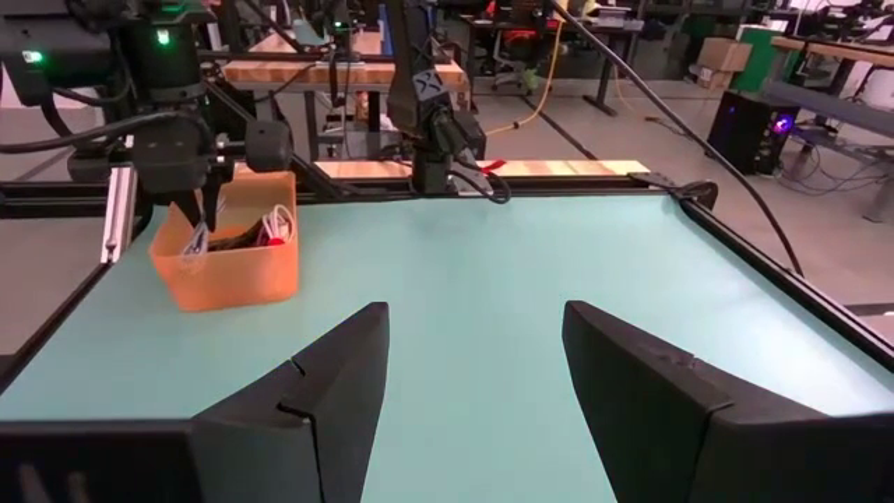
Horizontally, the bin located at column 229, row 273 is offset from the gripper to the left.
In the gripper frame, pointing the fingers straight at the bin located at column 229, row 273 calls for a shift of 8.1 inches left and 4.4 inches down.
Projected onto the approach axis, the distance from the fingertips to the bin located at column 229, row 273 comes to 11.1 inches.
